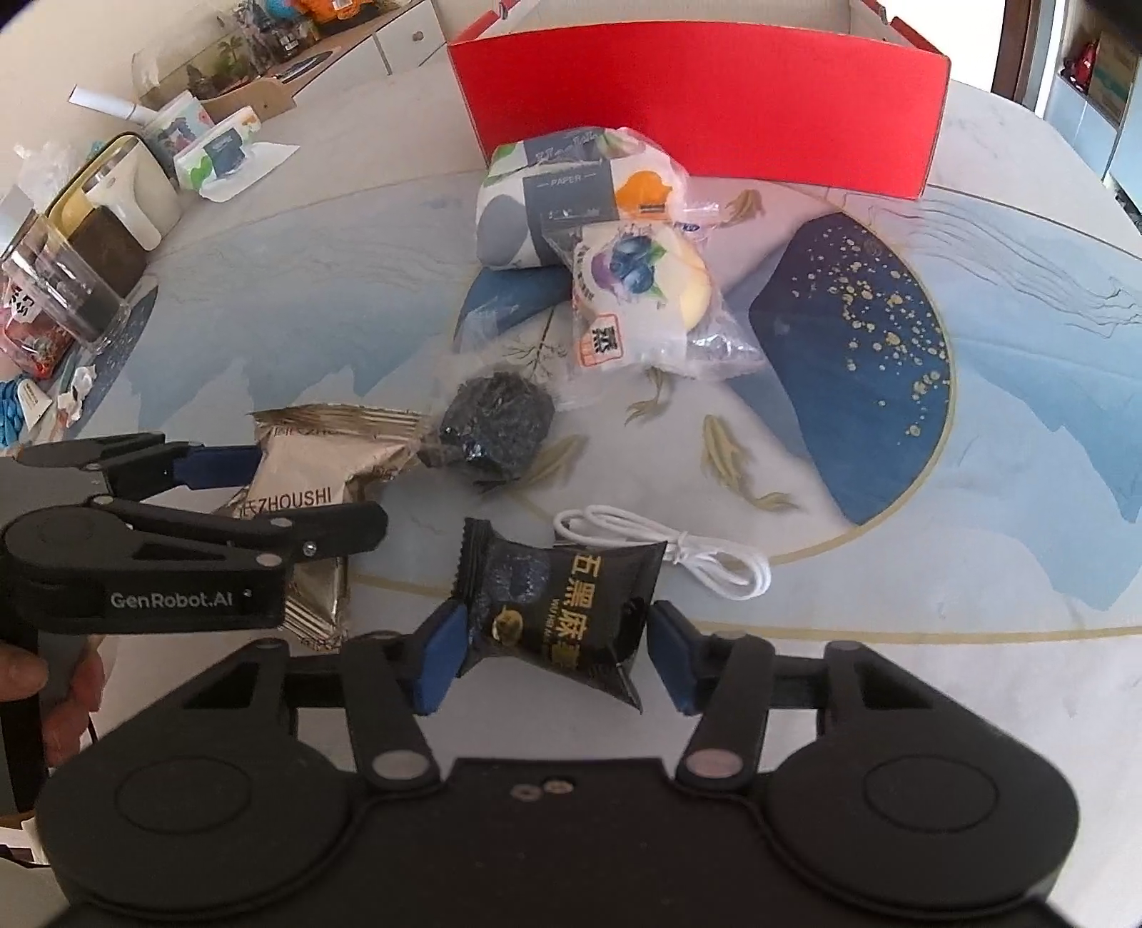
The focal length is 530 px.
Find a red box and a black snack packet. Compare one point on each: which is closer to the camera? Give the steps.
Red box: pixel (759, 101), depth ~ 22.1 cm
Black snack packet: pixel (493, 430), depth ~ 19.5 cm
Depths: 19.5 < 22.1
Closer to the camera: black snack packet
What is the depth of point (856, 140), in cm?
22.4
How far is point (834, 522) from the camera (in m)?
0.182
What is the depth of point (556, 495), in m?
0.210
